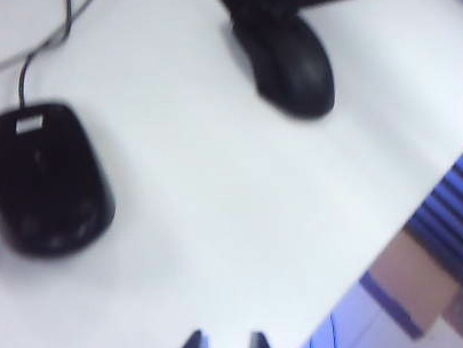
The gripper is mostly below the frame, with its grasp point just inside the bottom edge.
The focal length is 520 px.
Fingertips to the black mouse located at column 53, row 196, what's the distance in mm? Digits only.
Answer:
199
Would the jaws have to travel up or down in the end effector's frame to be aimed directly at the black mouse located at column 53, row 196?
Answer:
down
